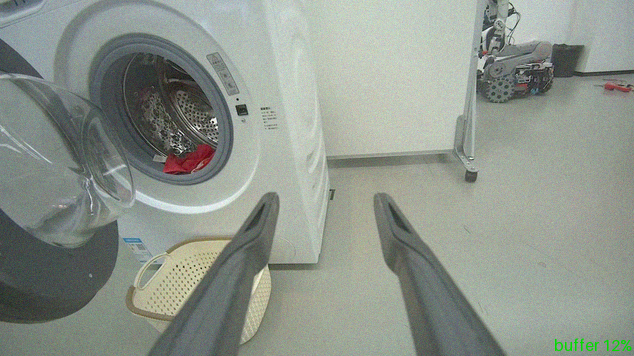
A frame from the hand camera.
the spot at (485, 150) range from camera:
124.7 cm.
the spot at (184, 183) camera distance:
61.7 cm.
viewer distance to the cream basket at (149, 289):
56.3 cm.
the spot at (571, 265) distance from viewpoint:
62.1 cm.
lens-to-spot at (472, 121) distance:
107.8 cm.
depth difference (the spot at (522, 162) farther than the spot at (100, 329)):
46.1 cm.
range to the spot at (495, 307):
56.1 cm.
